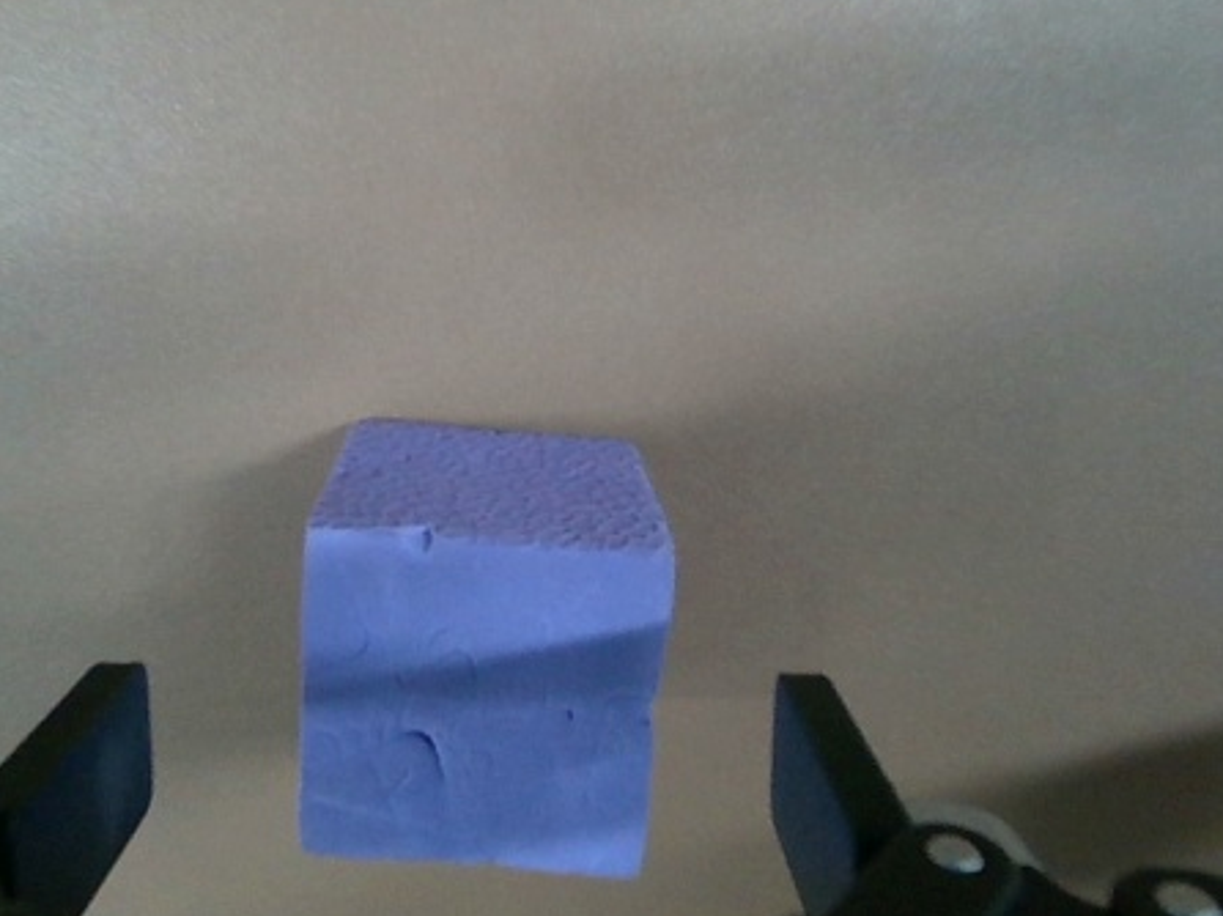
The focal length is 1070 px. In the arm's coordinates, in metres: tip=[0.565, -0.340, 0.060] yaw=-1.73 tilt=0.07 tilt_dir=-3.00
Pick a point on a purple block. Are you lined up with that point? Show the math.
Purple block: at (486, 596)
Where the gripper would land: (465, 700)
Offset right in the picture: about 0.004 m
Offset up in the picture: about 0.018 m
Picture right, in the arm's axes = (cos(yaw), sin(yaw)) = (cos(-1.73), sin(-1.73)) = (-0.159, -0.987)
Picture up, in the arm's axes = (-sin(yaw), cos(yaw)) = (0.987, -0.159)
Move = offset right * picture right + offset up * picture up = 0.004 * (-0.159, -0.987) + 0.018 * (0.987, -0.159) = (0.017, -0.007) m
Goal = tip + move = (0.565, -0.340) + (0.017, -0.007) = (0.582, -0.347) m
Length of the move = sqrt(0.017^2 + (-0.007)^2) = 0.018 m
Lined up (within 0.02 m)? 0.018 < 0.02, so yes
